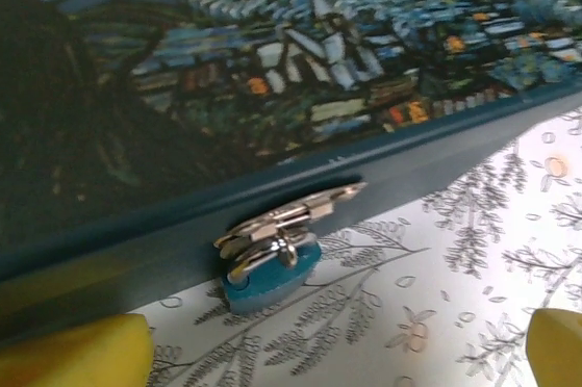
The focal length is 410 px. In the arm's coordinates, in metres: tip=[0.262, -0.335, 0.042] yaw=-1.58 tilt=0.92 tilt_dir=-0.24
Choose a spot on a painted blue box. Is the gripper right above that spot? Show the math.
Painted blue box: pixel (193, 81)
Where the gripper would land: (313, 337)
Offset right in the picture ~ -0.034 m
Offset up in the picture ~ 0.027 m
Picture right, in the arm's axes = (cos(yaw), sin(yaw)) = (cos(-1.58), sin(-1.58)) = (-0.009, -1.000)
Picture up, in the arm's axes = (-sin(yaw), cos(yaw)) = (1.000, -0.009)
Move = offset right * picture right + offset up * picture up = -0.034 * (-0.009, -1.000) + 0.027 * (1.000, -0.009) = (0.027, 0.034) m
Goal = tip + move = (0.262, -0.335) + (0.027, 0.034) = (0.289, -0.301) m
Distance to move = sqrt(0.027**2 + 0.034**2) = 0.043 m
Lined up (within 0.02 m)? 0.043 >= 0.02, so no
